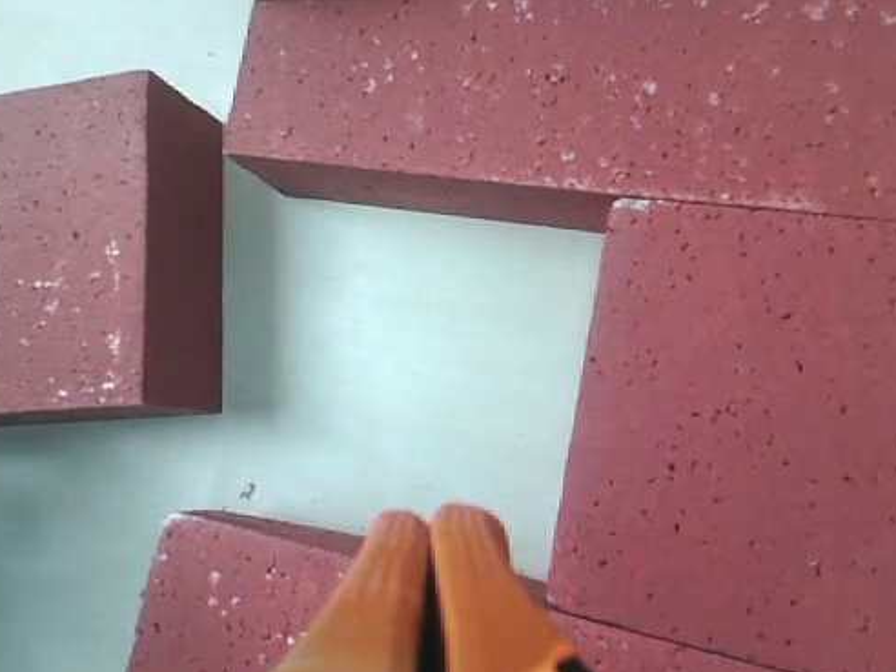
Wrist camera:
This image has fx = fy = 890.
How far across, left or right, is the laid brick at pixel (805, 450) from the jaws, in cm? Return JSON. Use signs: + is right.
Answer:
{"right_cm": 9.7}
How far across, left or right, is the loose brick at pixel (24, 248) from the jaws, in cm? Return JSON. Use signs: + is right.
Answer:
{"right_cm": -14.3}
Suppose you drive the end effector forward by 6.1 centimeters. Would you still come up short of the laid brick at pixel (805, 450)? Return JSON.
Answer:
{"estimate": true}
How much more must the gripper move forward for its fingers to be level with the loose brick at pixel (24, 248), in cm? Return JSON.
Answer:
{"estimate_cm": 21.0}
